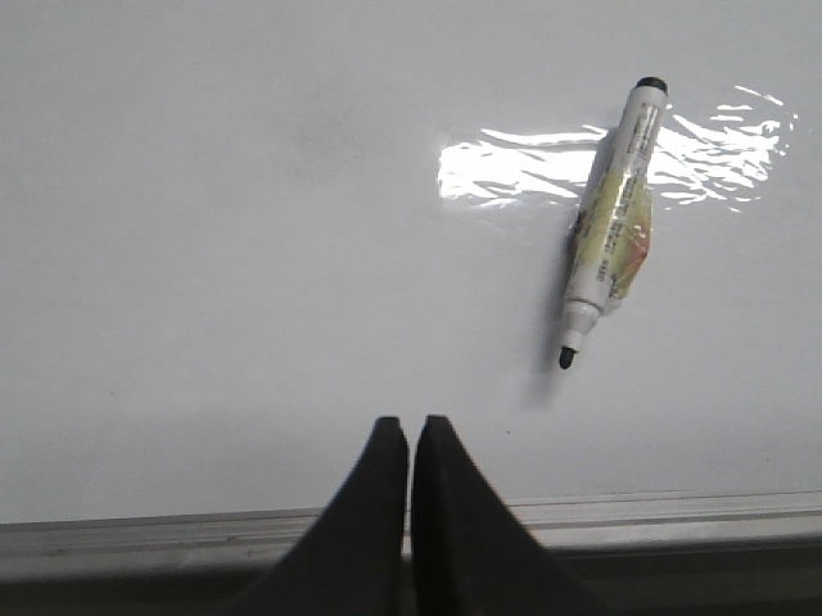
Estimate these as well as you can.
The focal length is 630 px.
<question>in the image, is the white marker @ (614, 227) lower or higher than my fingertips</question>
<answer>The white marker @ (614, 227) is higher in the image.</answer>
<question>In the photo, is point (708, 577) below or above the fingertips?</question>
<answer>Point (708, 577) appears below the fingertips in the photo.</answer>
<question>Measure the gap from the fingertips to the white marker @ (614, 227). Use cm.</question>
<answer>That's about 16.1 centimetres.</answer>
